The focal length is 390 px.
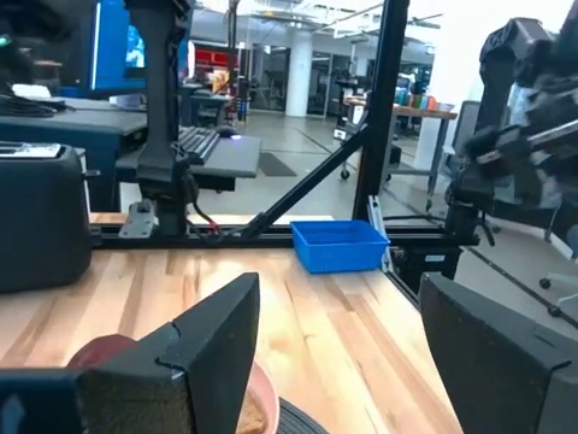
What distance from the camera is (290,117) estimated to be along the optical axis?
16.662 ft

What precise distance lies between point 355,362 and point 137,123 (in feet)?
3.15

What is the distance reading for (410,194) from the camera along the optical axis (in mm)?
3822

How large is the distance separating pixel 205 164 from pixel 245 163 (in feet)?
0.41

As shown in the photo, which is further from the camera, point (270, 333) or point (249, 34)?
point (249, 34)

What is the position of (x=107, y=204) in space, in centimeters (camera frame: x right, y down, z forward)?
(-46.5, -3.2, 102.2)

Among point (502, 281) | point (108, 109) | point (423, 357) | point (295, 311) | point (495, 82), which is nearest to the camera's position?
point (423, 357)

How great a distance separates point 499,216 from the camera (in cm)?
366.4

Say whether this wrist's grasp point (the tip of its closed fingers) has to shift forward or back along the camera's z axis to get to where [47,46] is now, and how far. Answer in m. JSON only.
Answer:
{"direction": "forward", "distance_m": 0.262}

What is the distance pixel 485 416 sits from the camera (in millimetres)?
73

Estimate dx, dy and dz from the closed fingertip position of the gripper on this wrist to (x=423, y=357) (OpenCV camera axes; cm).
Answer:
(14.9, 15.1, 35.8)

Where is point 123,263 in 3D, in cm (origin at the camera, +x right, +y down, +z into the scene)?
(-26.5, 7.5, 63.7)

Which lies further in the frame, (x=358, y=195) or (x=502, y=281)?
(x=502, y=281)

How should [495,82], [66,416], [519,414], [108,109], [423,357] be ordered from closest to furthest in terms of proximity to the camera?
[66,416]
[519,414]
[423,357]
[495,82]
[108,109]

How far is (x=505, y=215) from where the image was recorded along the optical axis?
143.19 inches

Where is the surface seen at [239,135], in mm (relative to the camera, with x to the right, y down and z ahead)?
(-201, -329, 1597)

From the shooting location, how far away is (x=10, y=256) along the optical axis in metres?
0.51

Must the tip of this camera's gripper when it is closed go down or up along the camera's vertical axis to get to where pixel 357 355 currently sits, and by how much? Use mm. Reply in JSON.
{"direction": "down", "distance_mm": 145}

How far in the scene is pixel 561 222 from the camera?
322.3 cm

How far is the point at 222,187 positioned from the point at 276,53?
419.2 centimetres

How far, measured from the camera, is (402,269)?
809 mm

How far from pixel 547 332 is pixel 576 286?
10.351 ft

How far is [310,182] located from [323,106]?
453.7 cm

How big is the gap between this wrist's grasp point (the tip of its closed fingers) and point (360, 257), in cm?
56.9

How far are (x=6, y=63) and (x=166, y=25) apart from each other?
282mm

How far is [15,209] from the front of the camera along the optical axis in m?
0.49

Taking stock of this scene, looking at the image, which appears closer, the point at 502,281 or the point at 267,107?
the point at 502,281
